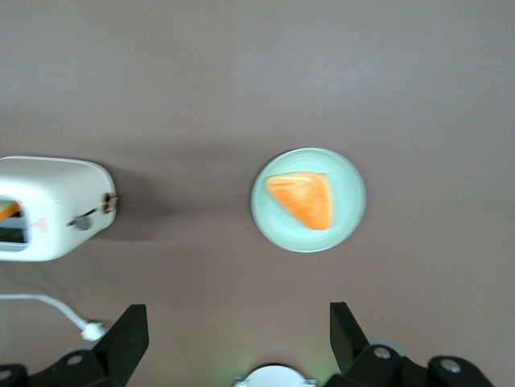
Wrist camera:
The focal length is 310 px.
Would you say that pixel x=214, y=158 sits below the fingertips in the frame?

no

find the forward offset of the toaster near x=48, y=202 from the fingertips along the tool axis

~28.4 centimeters

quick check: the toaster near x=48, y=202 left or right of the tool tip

left

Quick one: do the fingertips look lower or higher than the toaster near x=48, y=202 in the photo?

lower

